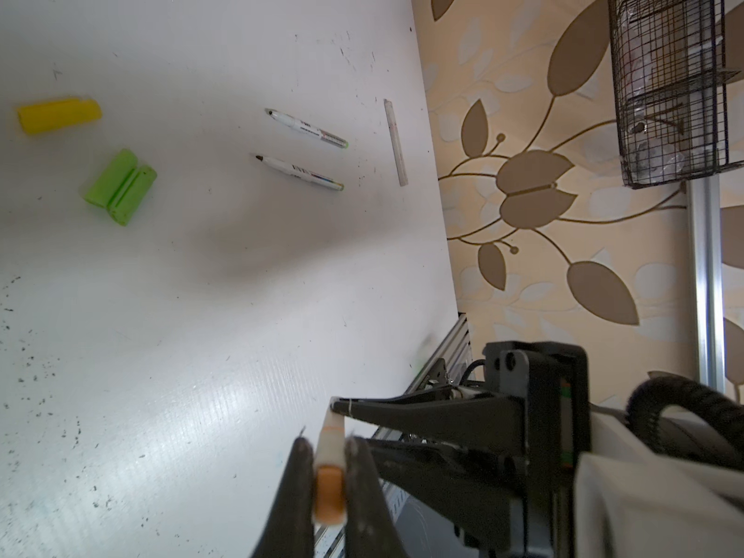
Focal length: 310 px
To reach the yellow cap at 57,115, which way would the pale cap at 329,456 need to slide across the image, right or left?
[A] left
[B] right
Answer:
A
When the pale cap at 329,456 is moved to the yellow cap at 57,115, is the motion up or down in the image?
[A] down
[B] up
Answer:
B
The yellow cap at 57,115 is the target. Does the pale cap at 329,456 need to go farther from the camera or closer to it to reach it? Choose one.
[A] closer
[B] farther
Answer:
B
